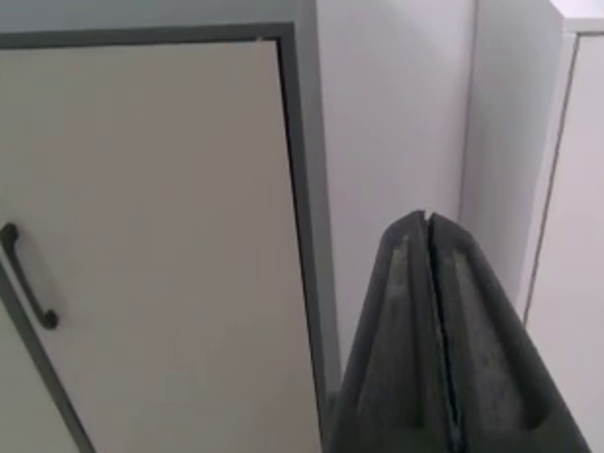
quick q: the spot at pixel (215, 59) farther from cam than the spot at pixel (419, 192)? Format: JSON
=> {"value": false}
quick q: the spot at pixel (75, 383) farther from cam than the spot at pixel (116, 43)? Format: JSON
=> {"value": true}
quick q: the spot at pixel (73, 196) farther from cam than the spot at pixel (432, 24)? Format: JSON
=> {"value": false}
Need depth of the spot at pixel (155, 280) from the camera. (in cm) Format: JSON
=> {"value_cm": 51.8}
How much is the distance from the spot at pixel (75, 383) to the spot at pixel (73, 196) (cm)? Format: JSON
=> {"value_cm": 20.3}
